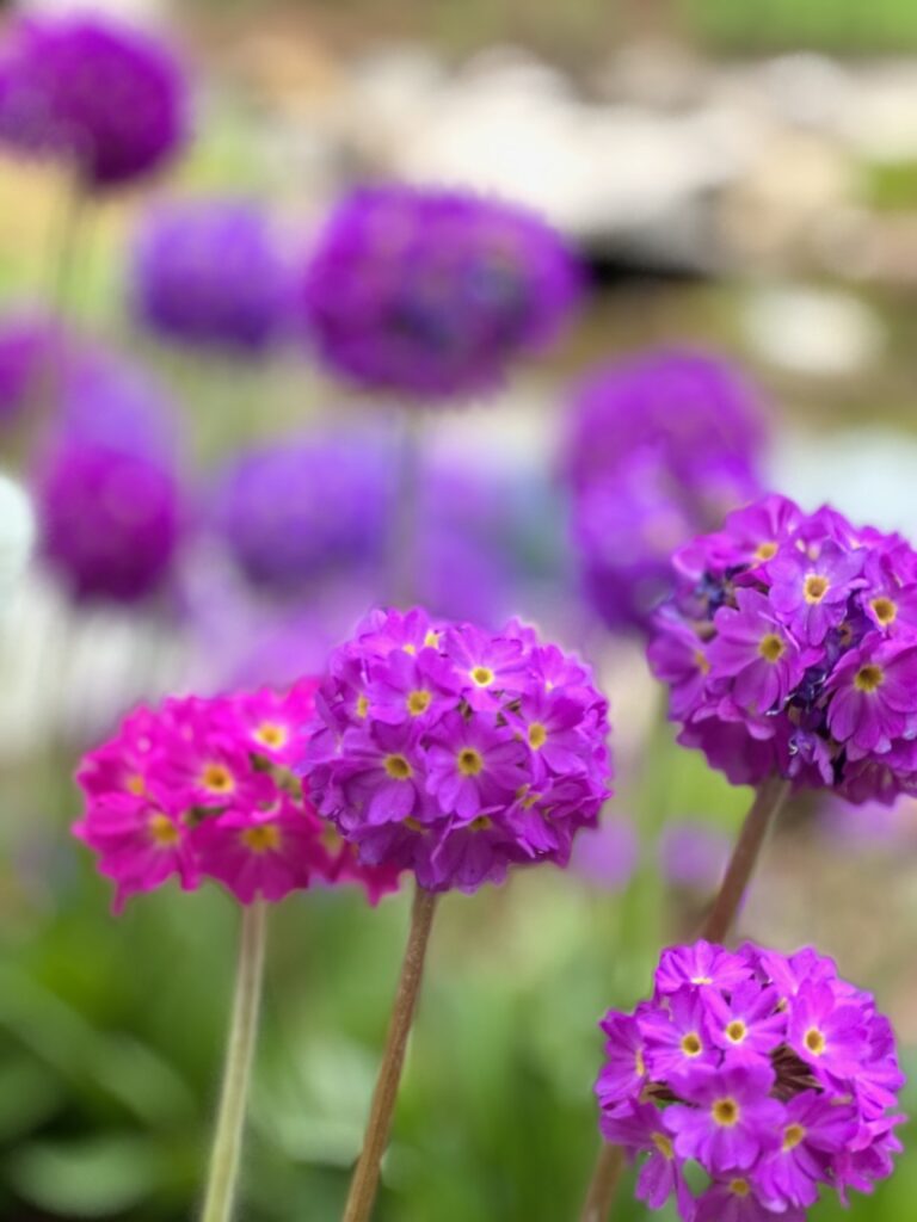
The width across the thin stem @ (x=745, y=857) works out to 0.005 m.
The longest visible dimension of the dense flower ball @ (x=213, y=802) is 0.061 m.
Between the thin stem @ (x=745, y=857) and the blurred white stone @ (x=813, y=329), the greater distance from the camera belongs to the blurred white stone.
The true width of the purple flower @ (x=455, y=750) is 0.049 m.
